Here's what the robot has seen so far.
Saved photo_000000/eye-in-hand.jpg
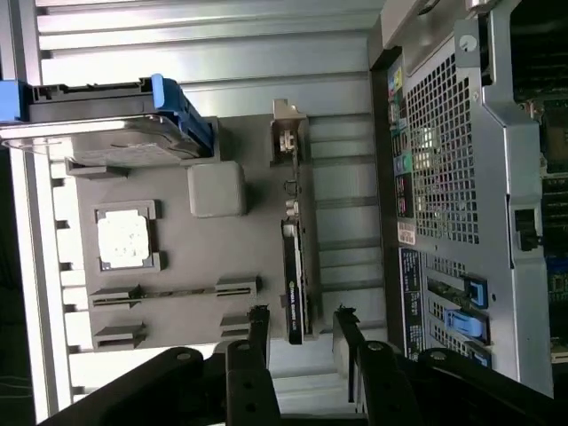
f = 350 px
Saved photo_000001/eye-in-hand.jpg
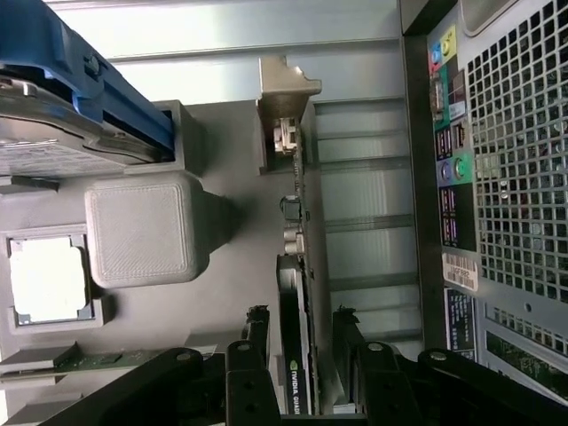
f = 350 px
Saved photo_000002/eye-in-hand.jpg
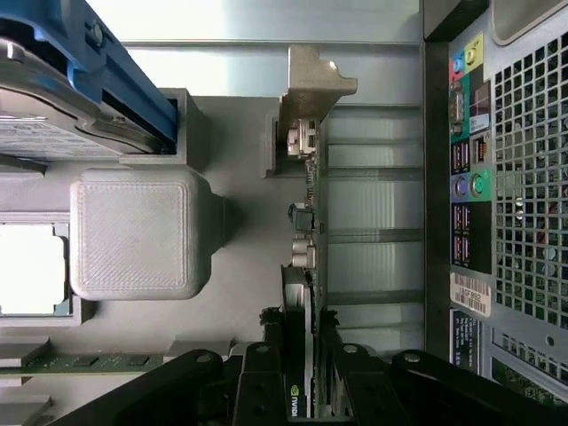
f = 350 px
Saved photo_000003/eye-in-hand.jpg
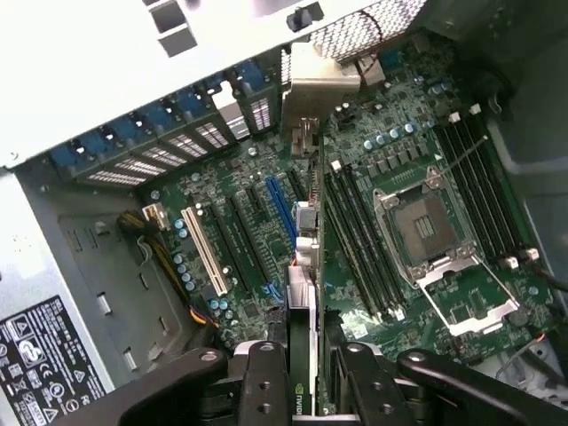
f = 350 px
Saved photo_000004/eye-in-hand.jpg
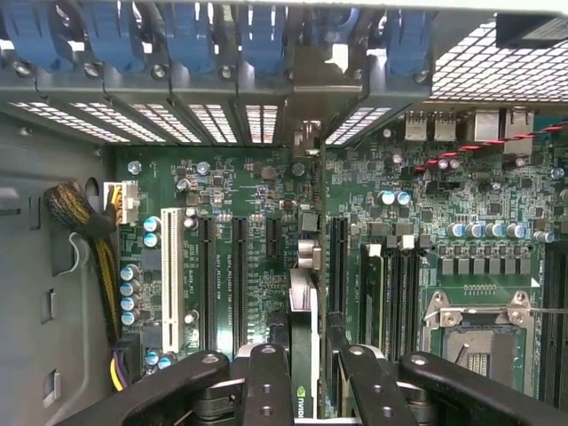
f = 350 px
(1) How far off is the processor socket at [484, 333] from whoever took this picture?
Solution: About 22.6 cm.
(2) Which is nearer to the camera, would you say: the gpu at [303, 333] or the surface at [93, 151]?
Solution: The gpu at [303, 333].
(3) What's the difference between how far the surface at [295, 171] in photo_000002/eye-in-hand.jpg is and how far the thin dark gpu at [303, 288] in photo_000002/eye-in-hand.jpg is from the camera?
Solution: About 7.1 cm.
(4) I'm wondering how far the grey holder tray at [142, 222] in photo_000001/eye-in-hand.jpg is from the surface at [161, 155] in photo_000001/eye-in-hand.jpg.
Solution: About 10.6 cm.
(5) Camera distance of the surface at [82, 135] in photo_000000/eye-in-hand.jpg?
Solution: About 18.0 cm.
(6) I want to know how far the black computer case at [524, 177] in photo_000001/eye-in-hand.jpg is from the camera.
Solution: About 14.3 cm.
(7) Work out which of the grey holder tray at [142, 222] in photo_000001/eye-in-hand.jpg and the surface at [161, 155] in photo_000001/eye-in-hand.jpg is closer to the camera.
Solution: The grey holder tray at [142, 222] in photo_000001/eye-in-hand.jpg.
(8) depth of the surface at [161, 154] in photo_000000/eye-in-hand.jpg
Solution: About 25.8 cm.
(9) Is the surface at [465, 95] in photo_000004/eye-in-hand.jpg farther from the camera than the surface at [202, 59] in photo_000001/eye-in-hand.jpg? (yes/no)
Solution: No.
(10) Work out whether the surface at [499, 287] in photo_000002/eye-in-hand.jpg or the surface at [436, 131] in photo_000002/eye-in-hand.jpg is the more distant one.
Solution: The surface at [436, 131] in photo_000002/eye-in-hand.jpg.
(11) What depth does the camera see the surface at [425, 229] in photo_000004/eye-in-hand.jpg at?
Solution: About 22.3 cm.
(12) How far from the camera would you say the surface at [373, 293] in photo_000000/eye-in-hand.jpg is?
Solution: About 32.8 cm.
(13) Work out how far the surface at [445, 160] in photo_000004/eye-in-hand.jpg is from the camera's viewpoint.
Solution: About 21.5 cm.
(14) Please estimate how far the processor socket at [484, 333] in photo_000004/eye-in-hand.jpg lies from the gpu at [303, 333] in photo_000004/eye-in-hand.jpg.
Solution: About 15.9 cm.
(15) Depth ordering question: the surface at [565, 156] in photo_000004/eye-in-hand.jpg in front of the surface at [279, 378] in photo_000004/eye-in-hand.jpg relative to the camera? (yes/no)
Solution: No.
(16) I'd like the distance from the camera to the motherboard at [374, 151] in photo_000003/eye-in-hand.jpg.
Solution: About 32.6 cm.
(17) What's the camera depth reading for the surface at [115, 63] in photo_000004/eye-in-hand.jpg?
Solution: About 9.8 cm.
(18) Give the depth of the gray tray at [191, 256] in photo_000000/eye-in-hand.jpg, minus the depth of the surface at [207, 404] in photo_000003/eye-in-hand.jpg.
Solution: 22.5 cm.
